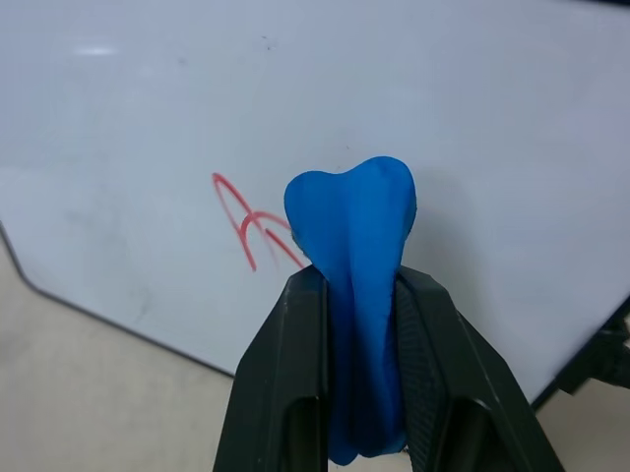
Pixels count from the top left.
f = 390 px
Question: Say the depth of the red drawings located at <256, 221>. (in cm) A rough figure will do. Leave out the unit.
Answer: 17

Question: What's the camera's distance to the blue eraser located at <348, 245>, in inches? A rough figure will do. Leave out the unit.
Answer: 4

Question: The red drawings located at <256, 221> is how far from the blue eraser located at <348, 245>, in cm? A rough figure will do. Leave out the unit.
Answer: 9

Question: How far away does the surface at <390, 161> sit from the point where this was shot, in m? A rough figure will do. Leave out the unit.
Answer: 0.10

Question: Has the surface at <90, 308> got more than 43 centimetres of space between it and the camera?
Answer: no

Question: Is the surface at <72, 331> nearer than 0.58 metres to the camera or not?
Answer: yes

